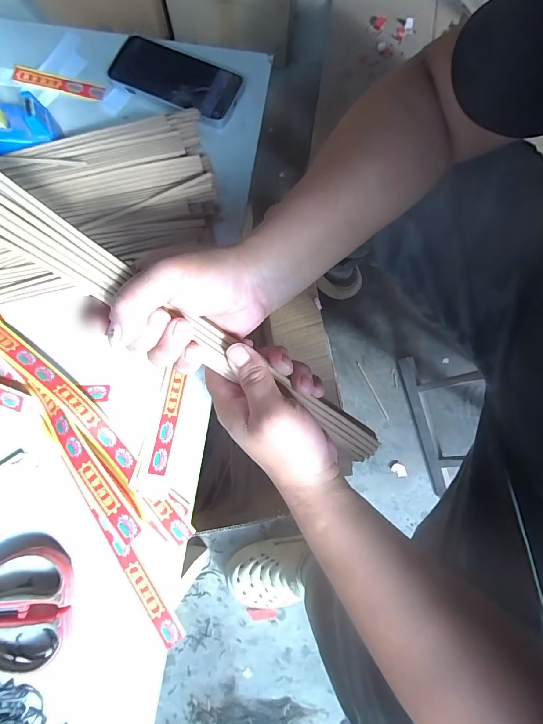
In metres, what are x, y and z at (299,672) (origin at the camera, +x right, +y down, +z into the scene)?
(0.056, 0.627, 0.688)

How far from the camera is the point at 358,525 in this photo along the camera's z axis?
23.7cm

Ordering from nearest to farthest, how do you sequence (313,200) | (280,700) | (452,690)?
(452,690)
(313,200)
(280,700)

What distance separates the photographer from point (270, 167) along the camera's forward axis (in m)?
0.896

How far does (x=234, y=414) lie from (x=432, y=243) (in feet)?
1.026

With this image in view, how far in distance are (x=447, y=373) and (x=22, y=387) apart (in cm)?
80.7

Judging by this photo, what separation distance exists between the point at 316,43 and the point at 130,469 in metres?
1.234

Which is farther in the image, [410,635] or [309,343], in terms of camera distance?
[309,343]

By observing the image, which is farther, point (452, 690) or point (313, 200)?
point (313, 200)

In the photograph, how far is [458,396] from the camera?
805mm

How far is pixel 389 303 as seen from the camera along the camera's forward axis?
0.835 m

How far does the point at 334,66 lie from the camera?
0.969 m

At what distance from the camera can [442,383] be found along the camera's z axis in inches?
29.16

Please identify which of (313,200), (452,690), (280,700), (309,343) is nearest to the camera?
(452,690)

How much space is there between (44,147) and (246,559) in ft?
2.407

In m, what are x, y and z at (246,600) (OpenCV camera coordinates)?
(-0.049, 0.470, 0.672)

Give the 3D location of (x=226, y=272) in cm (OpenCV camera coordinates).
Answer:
(-3.1, -6.2, 23.6)

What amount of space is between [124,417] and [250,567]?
1.606ft

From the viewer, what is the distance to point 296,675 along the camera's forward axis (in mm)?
688

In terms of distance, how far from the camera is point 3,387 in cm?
34.6

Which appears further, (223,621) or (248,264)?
(223,621)

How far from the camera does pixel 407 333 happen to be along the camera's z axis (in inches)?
32.86

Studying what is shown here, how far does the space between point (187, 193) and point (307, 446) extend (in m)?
0.291
